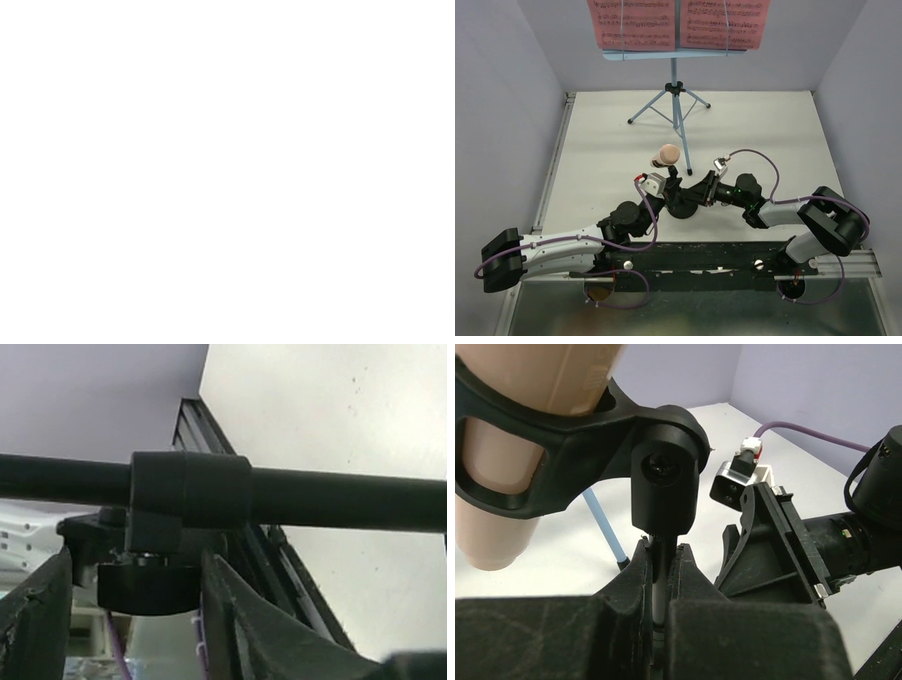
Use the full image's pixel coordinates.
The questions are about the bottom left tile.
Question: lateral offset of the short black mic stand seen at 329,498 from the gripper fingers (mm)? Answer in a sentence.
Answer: Centering the tool tip on the short black mic stand seen at 329,498 calls for a sideways translation of 52 mm right.

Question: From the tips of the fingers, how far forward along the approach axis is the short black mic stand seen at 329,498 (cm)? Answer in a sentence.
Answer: The short black mic stand seen at 329,498 lies ahead of the gripper tips, along the gripper axis, by 0.8 cm.

